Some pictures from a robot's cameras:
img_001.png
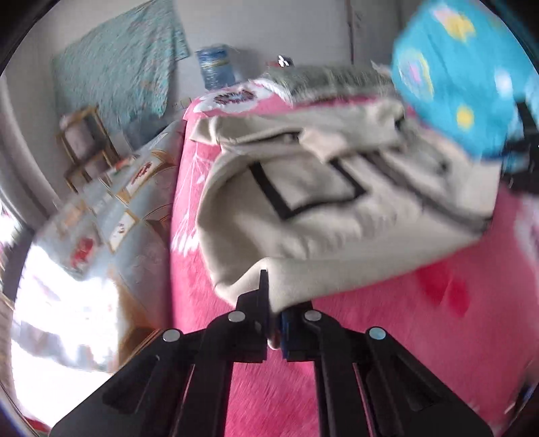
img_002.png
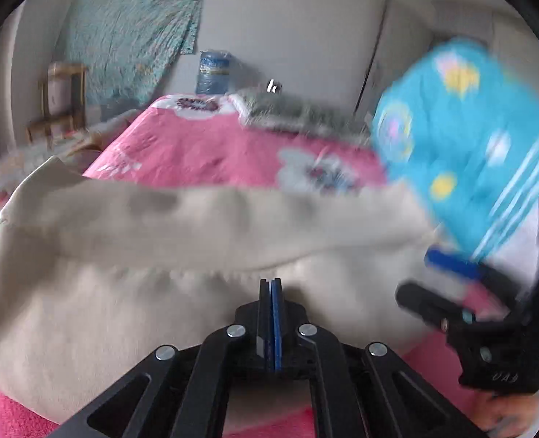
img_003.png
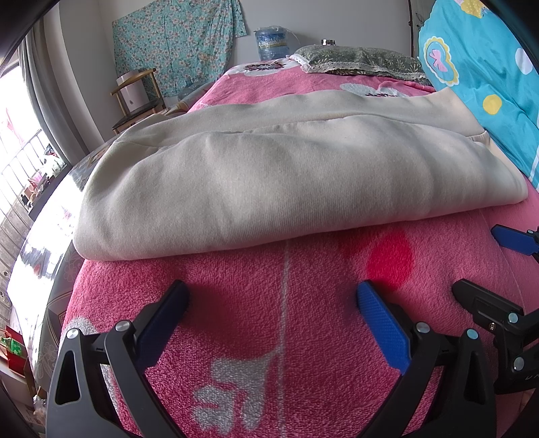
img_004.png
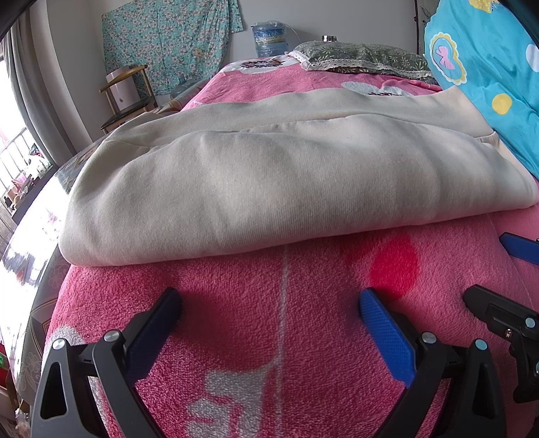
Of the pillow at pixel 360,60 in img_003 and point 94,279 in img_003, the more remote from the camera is the pillow at pixel 360,60 in img_003.
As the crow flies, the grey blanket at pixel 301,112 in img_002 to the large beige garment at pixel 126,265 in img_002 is 21.9 inches.
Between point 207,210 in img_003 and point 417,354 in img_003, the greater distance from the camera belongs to point 207,210 in img_003.
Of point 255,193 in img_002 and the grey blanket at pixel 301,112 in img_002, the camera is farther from the grey blanket at pixel 301,112 in img_002.
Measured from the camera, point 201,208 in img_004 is 3.9 inches away.
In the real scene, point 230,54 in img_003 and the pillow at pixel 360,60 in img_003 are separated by 70.5 inches, point to point.
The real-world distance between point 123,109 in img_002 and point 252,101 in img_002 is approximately 56.9 inches.
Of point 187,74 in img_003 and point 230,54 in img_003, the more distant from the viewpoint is point 187,74 in img_003.
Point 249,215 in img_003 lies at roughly 3.8 inches from the camera.
